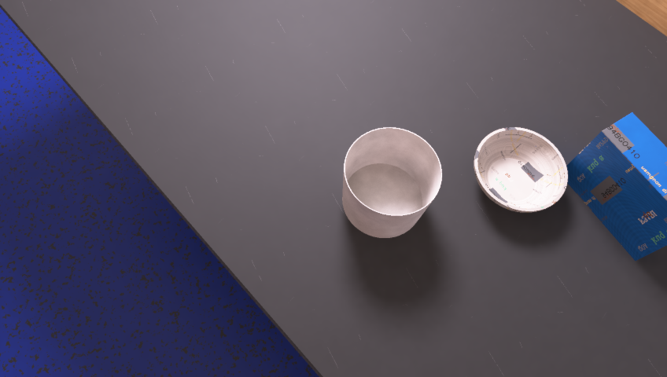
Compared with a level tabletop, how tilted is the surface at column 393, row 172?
~0°

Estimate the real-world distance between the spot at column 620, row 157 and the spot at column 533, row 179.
~15.5 centimetres

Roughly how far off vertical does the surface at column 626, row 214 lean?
~0°

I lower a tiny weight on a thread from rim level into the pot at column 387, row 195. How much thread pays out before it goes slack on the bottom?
~11.0 centimetres

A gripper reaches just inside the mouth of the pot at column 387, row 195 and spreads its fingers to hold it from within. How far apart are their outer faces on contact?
~14.5 centimetres

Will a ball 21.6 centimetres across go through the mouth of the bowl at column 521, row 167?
no

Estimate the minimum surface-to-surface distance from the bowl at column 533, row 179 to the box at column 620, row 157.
~1.2 centimetres

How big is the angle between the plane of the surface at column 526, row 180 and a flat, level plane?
~0°

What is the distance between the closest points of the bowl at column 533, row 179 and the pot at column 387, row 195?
~8.2 centimetres

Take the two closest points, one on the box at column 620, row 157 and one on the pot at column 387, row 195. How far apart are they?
~24.8 centimetres

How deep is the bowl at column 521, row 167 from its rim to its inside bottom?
~4.4 centimetres

